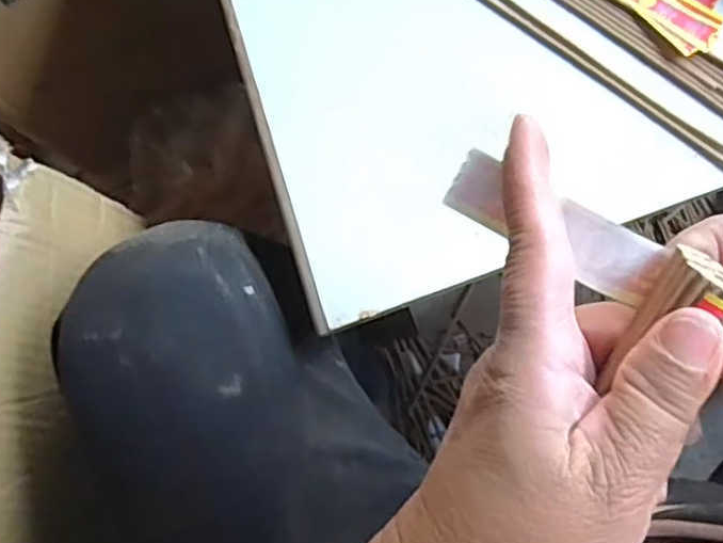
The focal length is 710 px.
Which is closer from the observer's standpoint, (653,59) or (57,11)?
(653,59)

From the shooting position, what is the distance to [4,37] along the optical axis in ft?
2.394

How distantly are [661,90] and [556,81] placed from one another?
0.065 meters

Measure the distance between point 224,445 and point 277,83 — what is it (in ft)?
0.687

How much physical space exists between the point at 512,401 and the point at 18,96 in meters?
0.762

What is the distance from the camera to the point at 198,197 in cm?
79.0

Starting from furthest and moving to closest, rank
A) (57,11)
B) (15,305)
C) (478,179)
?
(57,11) > (15,305) > (478,179)

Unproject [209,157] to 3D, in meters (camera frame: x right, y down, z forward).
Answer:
(-0.162, -0.130, 0.822)

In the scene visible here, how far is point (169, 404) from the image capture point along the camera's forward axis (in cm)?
38.7

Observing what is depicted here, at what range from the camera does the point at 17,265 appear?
473mm

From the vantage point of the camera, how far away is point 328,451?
1.349ft

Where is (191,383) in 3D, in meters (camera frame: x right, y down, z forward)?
(-0.082, 0.055, 0.389)

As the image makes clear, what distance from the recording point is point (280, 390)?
40.7cm

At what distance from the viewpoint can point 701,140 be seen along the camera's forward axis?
384 millimetres

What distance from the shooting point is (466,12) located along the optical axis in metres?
0.435

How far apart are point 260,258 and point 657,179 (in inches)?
9.74

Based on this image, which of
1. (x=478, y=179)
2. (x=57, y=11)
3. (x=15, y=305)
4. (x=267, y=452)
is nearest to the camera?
(x=478, y=179)

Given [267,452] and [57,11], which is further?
[57,11]

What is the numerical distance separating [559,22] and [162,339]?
0.294m

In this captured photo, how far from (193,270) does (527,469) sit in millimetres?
277

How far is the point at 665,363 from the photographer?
0.562ft

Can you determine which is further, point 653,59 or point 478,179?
point 653,59

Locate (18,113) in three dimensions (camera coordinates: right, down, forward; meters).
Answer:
(-0.352, -0.172, 0.817)
